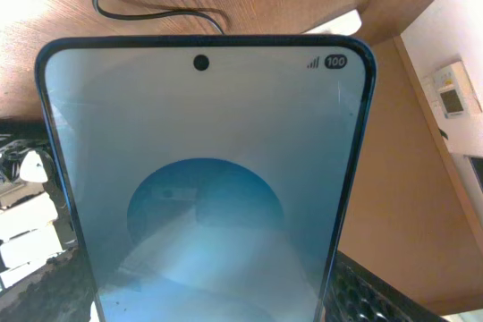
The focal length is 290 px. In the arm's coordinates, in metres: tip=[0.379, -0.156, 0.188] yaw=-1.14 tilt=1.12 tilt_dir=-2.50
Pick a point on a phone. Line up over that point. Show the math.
Phone: pixel (205, 179)
Spot straight below the gripper: (210, 264)
Gap right in the picture ~ 0.009 m
Gap up in the picture ~ 0.022 m
Picture right, in the arm's axes = (cos(yaw), sin(yaw)) = (cos(-1.14), sin(-1.14)) = (0.418, -0.909)
Picture up, in the arm's axes = (-sin(yaw), cos(yaw)) = (0.909, 0.418)
Move = gap right * picture right + gap up * picture up = 0.009 * (0.418, -0.909) + 0.022 * (0.909, 0.418) = (0.024, 0.001) m
Target = tip + move = (0.379, -0.156) + (0.024, 0.001) = (0.403, -0.155) m
Distance to move = sqrt(0.024**2 + 0.001**2) = 0.024 m
Lined up already (within 0.02 m)? 0.024 >= 0.02, so no
